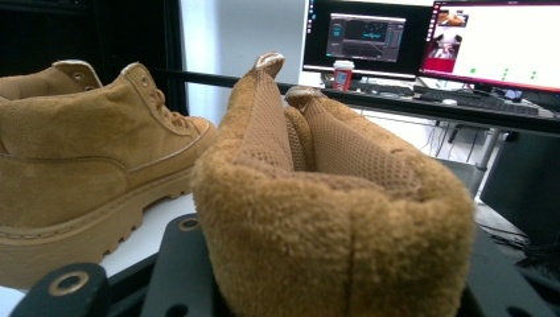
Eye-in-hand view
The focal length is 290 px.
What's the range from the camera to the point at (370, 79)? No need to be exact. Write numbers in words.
one hundred fifty-seven centimetres

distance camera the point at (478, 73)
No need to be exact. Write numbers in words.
one hundred thirty-four centimetres

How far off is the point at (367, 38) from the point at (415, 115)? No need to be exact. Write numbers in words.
seventy centimetres

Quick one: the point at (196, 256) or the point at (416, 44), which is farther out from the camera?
the point at (416, 44)

